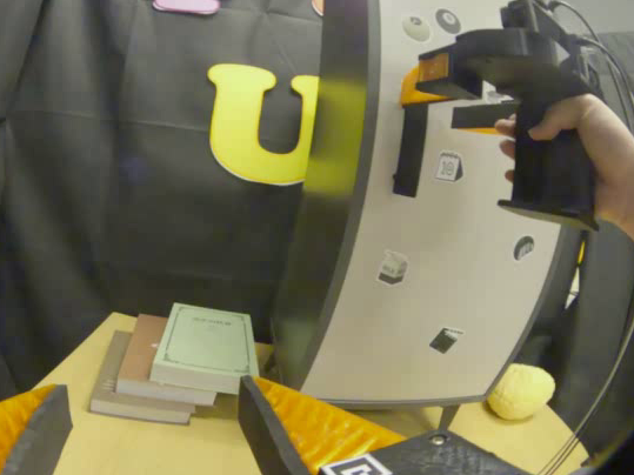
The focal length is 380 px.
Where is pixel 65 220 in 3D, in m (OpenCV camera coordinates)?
(-0.612, -0.039, 0.771)

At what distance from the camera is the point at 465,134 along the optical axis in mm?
478

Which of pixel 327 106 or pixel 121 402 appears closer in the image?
pixel 121 402

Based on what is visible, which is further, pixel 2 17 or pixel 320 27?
pixel 320 27

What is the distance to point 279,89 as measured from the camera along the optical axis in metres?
0.90

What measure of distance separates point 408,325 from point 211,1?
1.00 metres

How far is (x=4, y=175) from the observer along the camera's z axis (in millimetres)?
661

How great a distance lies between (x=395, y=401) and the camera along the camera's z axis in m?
0.56

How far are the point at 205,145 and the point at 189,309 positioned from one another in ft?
1.45

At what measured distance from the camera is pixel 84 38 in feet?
2.32

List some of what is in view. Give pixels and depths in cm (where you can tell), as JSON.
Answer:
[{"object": "tall cabinet", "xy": [334, 160], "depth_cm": 57.4}, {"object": "handle", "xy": [556, 165]}]

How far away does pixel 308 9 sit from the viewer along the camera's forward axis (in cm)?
91.1

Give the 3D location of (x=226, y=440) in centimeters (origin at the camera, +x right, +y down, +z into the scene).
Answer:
(-11.2, 39.8, 55.4)

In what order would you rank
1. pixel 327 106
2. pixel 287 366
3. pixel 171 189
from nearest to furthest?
pixel 287 366 → pixel 327 106 → pixel 171 189

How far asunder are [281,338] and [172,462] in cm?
31.3

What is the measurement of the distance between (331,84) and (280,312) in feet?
1.65

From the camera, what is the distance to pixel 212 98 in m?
0.85

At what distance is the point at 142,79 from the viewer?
785mm
